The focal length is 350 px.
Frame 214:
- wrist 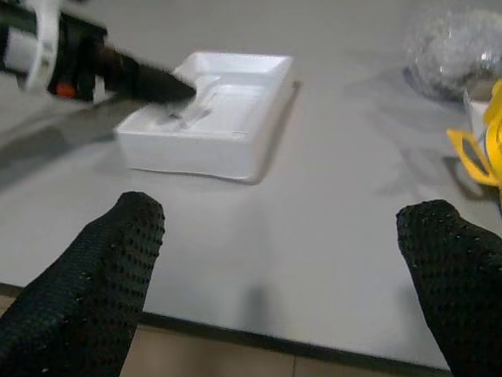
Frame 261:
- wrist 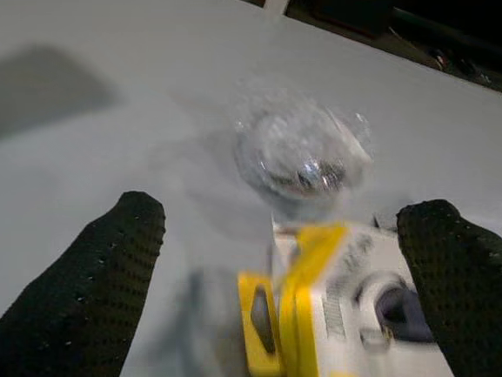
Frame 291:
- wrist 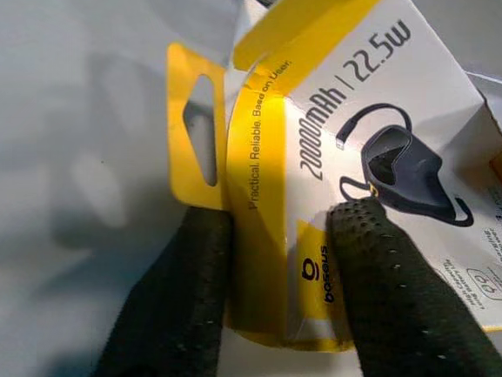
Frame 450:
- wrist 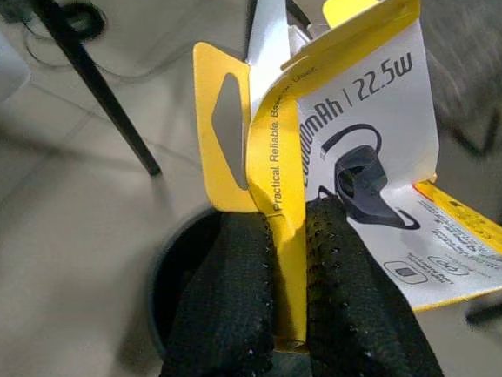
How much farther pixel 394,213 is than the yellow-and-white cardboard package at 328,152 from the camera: 1 inch.
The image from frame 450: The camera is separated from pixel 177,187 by 31 inches.
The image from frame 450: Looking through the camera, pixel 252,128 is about 4 inches away.
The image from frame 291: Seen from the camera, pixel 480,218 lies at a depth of 6 inches.
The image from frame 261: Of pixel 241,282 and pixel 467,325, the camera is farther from pixel 241,282.
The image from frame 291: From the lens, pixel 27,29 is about 4 inches away.
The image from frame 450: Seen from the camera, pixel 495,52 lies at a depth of 13 inches.
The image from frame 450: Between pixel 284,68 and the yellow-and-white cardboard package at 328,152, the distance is 2 inches.
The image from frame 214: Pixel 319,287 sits 7 inches from the camera.
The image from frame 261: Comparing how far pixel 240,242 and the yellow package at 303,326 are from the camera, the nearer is the yellow package at 303,326.
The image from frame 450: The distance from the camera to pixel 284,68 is 4 inches.
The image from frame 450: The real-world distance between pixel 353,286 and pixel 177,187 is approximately 29 inches.
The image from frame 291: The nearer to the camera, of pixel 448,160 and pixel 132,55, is pixel 132,55.
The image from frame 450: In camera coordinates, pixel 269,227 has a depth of 3 inches.
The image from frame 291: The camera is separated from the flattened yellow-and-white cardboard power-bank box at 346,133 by 5 inches.
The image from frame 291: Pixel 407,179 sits 5 inches from the camera.
